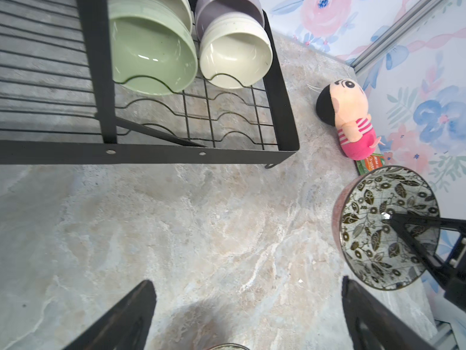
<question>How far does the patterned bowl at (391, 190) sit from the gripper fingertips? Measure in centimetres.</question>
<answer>23.0 cm</answer>
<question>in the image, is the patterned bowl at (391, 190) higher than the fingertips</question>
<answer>yes</answer>
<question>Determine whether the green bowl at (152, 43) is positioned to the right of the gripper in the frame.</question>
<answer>no</answer>
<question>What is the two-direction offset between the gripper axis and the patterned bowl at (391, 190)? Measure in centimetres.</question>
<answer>right by 17.3 cm and down by 3.8 cm</answer>
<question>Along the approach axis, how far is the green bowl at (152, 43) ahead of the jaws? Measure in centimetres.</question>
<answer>24.8 cm</answer>
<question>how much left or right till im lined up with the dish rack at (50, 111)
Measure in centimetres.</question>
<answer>left by 23.9 cm</answer>
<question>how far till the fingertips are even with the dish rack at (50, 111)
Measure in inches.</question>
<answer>7.2 in</answer>
